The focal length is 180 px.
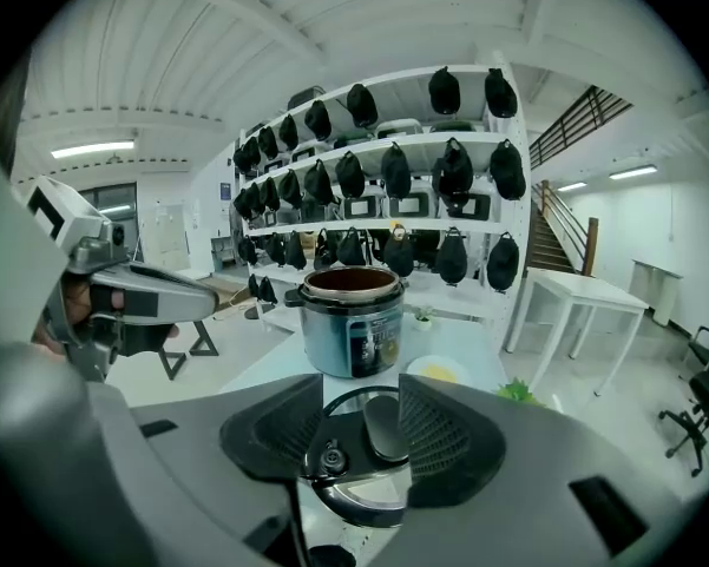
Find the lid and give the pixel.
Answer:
(363, 465)

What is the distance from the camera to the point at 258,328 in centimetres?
182.4

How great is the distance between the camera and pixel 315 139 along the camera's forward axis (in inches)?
43.60

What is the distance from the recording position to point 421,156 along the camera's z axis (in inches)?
34.21

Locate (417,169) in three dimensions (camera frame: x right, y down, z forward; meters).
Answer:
(0.450, -0.837, 1.133)

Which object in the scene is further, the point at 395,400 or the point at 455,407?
the point at 395,400

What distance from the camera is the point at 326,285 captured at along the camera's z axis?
1.590 feet

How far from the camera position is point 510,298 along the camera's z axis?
696mm

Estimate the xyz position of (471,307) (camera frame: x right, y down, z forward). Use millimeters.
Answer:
(601, 120, 814)

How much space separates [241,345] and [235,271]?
271.8 cm

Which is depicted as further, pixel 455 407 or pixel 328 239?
pixel 328 239

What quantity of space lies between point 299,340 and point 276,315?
1352mm

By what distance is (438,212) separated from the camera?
3.157 feet

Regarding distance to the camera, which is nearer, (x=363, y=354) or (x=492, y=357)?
(x=363, y=354)

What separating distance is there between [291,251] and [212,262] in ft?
12.002

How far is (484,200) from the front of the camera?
784 millimetres

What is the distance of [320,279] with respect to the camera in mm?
468

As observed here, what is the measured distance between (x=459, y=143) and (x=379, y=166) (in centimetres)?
64.8
